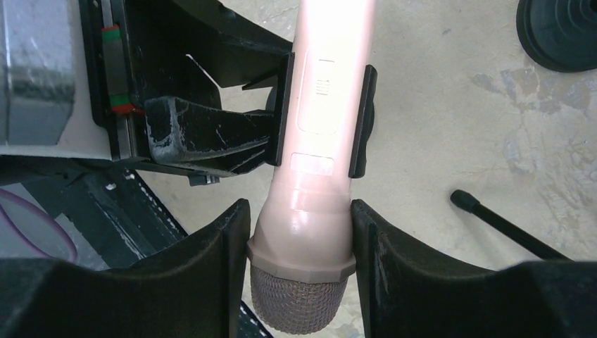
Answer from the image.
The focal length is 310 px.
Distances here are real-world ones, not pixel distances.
Q: Measure how far point [82, 29] and point [308, 142] are from each other. Use a full sentence.
A: Going straight from point [82, 29] to point [308, 142] covers 8.7 centimetres.
Q: For the log: distance between point [1, 165] and point [406, 225]? Use a full sentence.
A: Point [1, 165] and point [406, 225] sit about 33.4 centimetres from each other.
Q: Point [536, 127] is how far from point [412, 117]? Use a full sentence.
A: As the crow flies, point [412, 117] to point [536, 127] is 12.4 centimetres.
Q: Looking at this photo, what's the depth of point [82, 29]? Use a full sentence.
A: The camera is separated from point [82, 29] by 10.2 centimetres.
